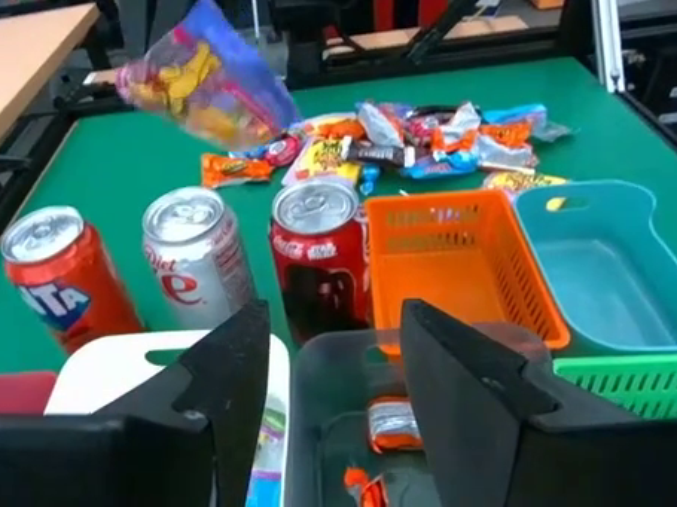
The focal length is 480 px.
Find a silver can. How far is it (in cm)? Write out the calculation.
Pixel: (194, 247)
Endpoints: (156, 275), (239, 238)
Size in the image = sqrt((239 - 156)**2 + (275 - 238)**2) = 91 px
Physical size ~ 5.9 cm
Depth = focal length * physical size / size in the image = 480 * 5.9 / 91 = 31.1 cm
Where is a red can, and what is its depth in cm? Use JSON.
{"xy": [58, 265], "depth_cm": 30.7}
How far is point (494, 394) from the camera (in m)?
0.065
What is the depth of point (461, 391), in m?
0.075
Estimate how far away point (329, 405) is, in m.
0.315
